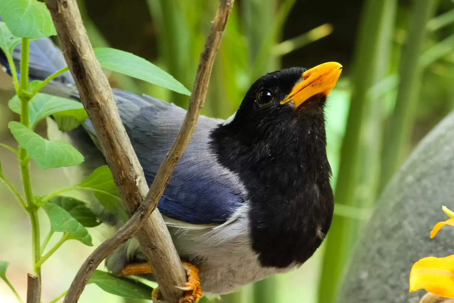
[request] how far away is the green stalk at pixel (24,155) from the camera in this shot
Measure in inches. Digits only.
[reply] 16.8
